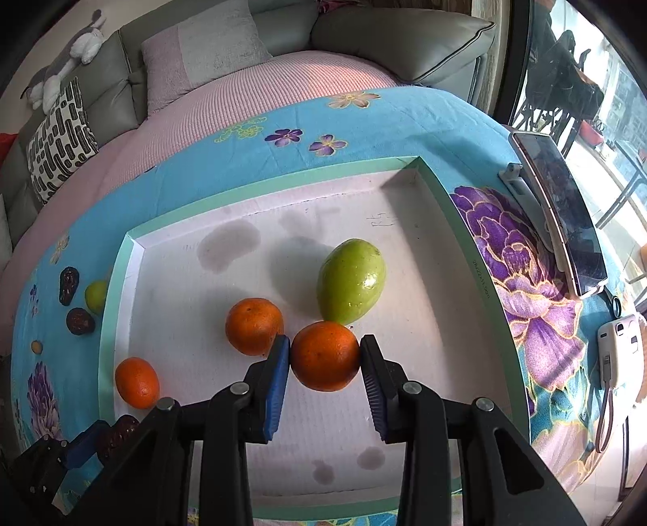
what's the real distance the surface at x=382, y=164 to the surface at x=274, y=295
Tell me briefly.
Close to 137 millimeters.
Pick the farther one: the surface at x=221, y=287 or the green fruit at x=350, y=281. Tell me briefly.
That's the surface at x=221, y=287.
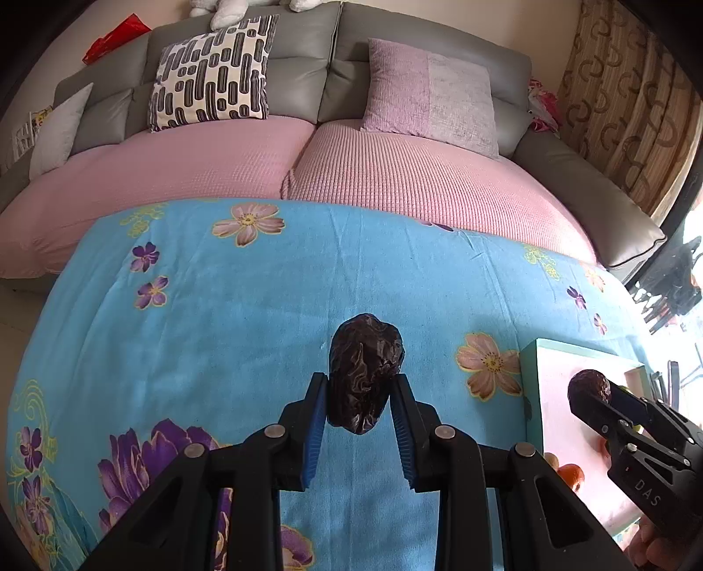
what's the real distance the tray at x=558, y=421 to the blue flowered cloth at x=219, y=330
Tell me briefly.
Close to 344 millimeters.
Pick the farther one: the blue flowered cloth at x=219, y=330 or the dark wrinkled date at x=362, y=374. Tell me briefly.
That's the blue flowered cloth.
